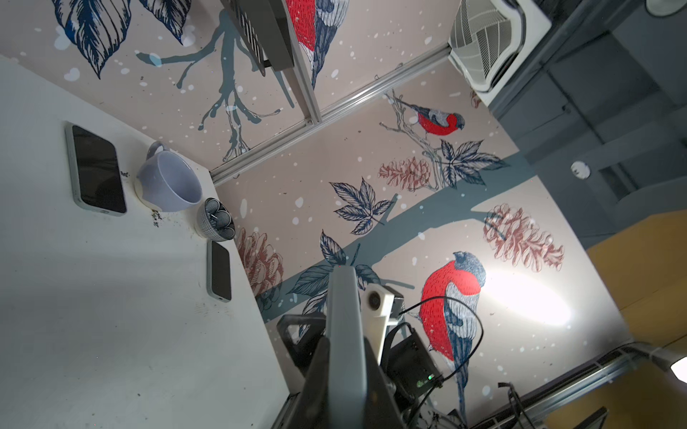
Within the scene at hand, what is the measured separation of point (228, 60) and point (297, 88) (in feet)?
0.616

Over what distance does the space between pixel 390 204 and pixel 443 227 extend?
176 mm

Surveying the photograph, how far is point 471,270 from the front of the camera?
72.4cm

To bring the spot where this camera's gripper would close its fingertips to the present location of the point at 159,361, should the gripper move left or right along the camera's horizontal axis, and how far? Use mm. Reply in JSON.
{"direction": "left", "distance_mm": 281}

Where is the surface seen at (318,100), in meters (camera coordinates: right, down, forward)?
(-0.080, -0.340, 0.813)

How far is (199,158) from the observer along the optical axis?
0.776 meters

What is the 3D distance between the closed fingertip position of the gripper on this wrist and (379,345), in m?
0.227

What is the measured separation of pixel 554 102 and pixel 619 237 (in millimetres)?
1830

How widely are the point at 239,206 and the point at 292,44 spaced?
1.739 feet

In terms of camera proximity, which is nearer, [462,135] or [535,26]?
[462,135]

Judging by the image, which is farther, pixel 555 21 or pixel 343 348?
pixel 555 21

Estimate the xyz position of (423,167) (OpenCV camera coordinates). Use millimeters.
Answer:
(268, -128, 795)

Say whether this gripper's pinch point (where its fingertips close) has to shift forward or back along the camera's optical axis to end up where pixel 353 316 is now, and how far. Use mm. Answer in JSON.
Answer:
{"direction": "back", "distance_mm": 21}

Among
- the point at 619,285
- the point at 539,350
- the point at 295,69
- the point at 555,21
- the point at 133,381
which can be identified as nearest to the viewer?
the point at 133,381

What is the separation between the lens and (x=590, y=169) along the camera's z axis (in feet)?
6.287

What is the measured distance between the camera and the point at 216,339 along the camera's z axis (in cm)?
50.6

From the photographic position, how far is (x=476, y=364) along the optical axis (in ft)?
2.280

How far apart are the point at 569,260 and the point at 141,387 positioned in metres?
1.008

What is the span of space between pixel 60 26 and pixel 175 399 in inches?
22.50

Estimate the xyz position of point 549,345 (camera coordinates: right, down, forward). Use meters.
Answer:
(0.590, 0.365, 0.687)

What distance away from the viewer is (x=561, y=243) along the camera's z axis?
703mm

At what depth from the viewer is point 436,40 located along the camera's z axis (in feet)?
2.735

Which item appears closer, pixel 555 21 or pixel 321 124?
pixel 321 124

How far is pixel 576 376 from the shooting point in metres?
0.661

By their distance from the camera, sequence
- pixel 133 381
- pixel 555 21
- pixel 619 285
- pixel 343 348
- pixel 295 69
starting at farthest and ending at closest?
pixel 555 21 > pixel 619 285 > pixel 295 69 > pixel 133 381 > pixel 343 348

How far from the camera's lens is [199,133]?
0.694 m

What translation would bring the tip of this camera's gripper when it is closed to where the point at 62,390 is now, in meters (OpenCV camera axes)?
(-0.300, 0.132, 0.165)
